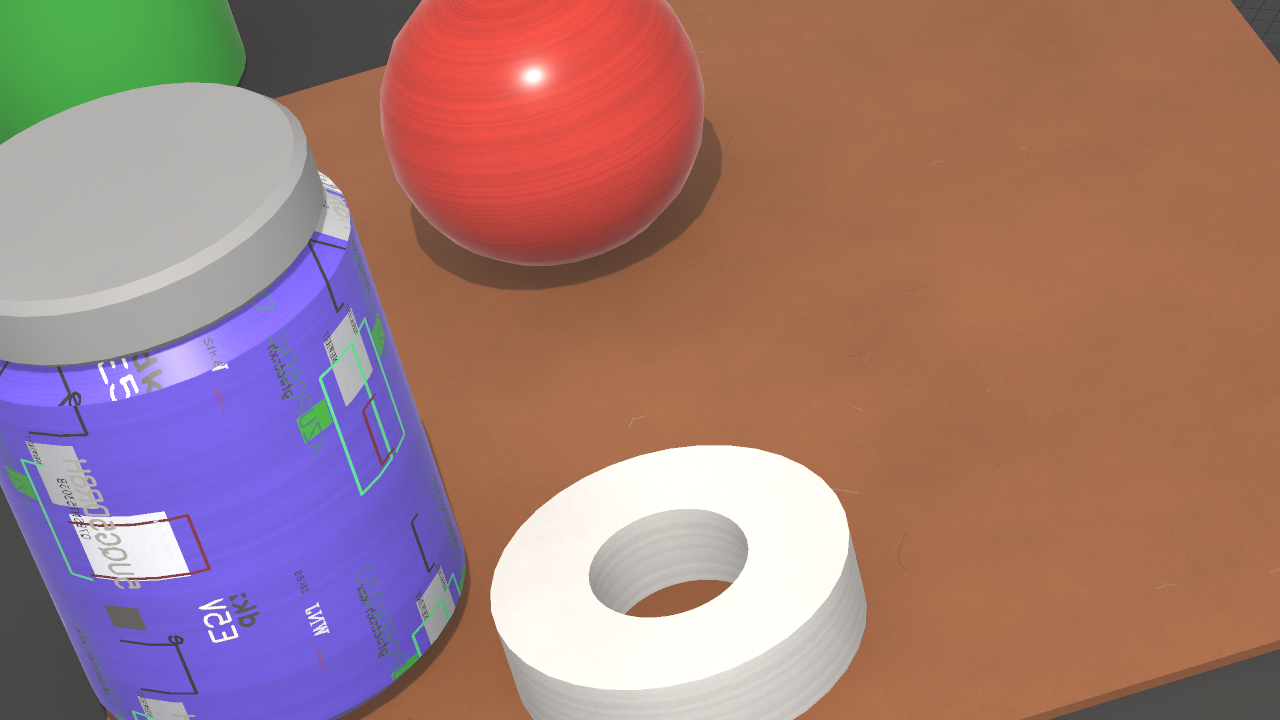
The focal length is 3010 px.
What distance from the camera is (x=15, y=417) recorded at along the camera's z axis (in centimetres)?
55.5

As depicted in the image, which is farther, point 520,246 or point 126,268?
point 520,246

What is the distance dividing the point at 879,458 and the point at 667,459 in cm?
4.7

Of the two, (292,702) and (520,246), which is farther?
(520,246)

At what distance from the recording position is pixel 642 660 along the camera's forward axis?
0.57 m

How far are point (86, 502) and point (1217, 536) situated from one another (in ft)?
0.71

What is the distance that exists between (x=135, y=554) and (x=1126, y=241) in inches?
9.36

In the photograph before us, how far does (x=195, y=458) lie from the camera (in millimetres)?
554

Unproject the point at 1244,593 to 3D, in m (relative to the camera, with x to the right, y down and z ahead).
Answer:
(0.115, 0.044, 0.573)

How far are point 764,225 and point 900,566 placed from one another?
0.13 metres

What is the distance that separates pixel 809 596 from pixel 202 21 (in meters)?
0.31

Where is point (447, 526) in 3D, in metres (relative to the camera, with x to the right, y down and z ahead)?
(-0.039, 0.034, 0.613)

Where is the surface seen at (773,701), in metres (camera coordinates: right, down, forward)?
(0.025, 0.064, 0.568)

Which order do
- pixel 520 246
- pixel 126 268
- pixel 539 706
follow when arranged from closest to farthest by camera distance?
1. pixel 126 268
2. pixel 539 706
3. pixel 520 246

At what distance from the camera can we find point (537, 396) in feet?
2.22

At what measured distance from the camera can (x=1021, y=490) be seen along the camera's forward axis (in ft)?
2.01

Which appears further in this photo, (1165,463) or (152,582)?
(1165,463)

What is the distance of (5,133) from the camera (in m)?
0.81

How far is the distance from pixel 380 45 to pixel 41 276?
29.3 cm

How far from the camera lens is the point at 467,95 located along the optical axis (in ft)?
2.21

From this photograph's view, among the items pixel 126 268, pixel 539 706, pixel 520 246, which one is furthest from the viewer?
pixel 520 246

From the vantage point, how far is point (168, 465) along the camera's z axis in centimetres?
55.4

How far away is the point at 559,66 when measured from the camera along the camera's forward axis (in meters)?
0.67
